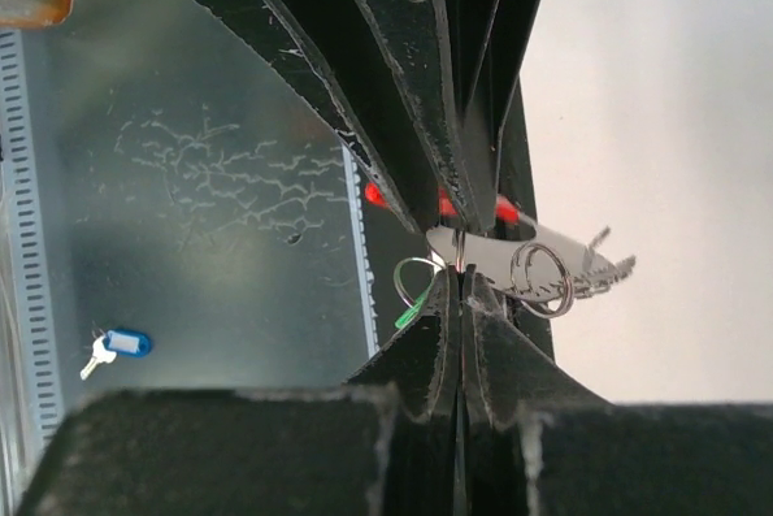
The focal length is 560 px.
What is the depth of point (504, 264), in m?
0.161
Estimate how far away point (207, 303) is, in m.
0.529
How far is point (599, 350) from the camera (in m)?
0.471
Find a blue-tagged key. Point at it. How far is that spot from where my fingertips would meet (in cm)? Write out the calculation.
Where the fingertips would meet: pixel (460, 278), depth: about 14.9 cm
Blue-tagged key: pixel (124, 341), depth: about 53.7 cm
Ahead = object depth - fingertip depth = 53.7 - 14.9 = 38.8 cm
Right of the fingertips: about -33.0 cm
Down from the fingertips: about 10.5 cm
Straight-line distance = sqrt(ahead^2 + right^2 + down^2) = sqrt(38.8^2 + (-33.0)^2 + 10.5^2) = 52.0 cm
